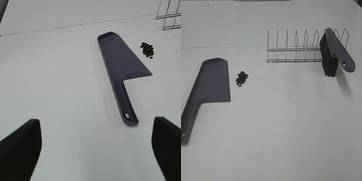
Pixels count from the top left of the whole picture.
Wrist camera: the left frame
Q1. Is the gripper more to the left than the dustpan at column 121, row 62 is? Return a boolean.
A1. True

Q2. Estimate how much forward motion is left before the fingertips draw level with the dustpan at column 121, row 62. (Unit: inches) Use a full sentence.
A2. Along the gripper's pointing direction, the dustpan at column 121, row 62 lies ahead of the fingertips by 16.1 inches.

